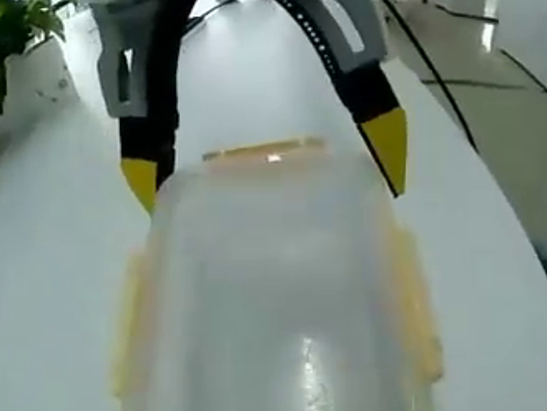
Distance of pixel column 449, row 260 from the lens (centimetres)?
20 centimetres.

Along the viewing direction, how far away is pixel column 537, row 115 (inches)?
67 inches.

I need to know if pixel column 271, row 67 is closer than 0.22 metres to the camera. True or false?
False.

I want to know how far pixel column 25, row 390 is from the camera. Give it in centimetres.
18 centimetres.

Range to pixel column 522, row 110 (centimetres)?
173 centimetres.

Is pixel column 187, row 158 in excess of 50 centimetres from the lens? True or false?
False.

